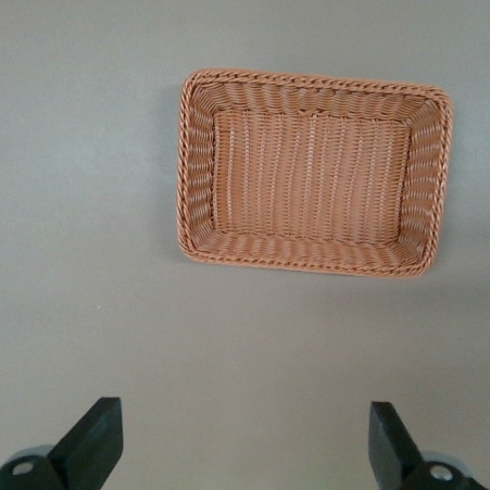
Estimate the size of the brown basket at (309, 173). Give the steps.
Real size ≈ 34.1 cm
Edges: (179, 163), (444, 184)
Size in the image = sqrt((444 - 179)^2 + (184 - 163)^2) = 266 px
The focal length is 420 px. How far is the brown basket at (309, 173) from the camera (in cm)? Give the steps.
Depth = focal length * real size / size in the image = 420 * 34.1 / 266 = 53.8 cm
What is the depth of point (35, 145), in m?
0.596
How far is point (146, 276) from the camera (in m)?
0.629
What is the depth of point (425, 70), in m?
0.572
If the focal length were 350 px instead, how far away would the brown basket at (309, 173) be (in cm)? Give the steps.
Depth = focal length * real size / size in the image = 350 * 34.1 / 266 = 44.9 cm
